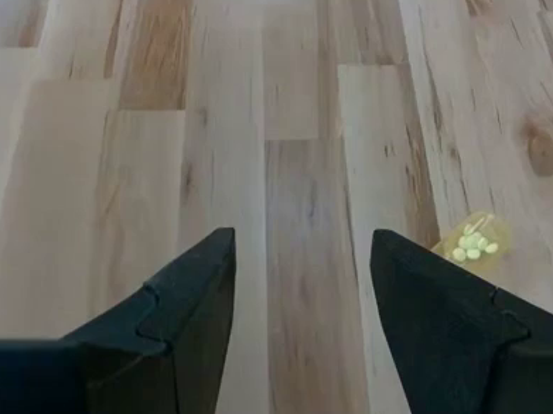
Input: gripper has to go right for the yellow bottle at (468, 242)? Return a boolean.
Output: true
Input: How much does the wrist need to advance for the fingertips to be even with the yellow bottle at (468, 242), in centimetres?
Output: 10.4 cm
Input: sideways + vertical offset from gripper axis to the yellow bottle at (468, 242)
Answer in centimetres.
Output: right: 8.8 cm and down: 5.5 cm
